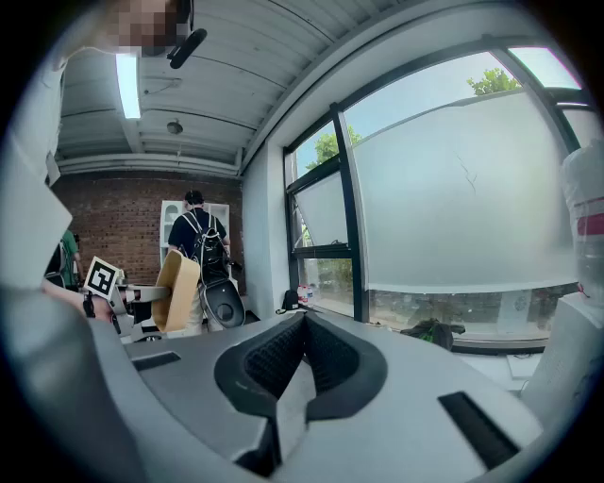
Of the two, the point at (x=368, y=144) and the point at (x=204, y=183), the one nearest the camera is the point at (x=368, y=144).
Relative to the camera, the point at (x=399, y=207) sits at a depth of 91 centimetres.
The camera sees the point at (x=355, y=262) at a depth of 106 centimetres.
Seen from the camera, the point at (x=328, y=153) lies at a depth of 144 centimetres.
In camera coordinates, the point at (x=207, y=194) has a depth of 213 centimetres.
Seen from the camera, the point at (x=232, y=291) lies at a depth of 118 centimetres.
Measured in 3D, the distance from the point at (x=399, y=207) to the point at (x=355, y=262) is 53 centimetres.
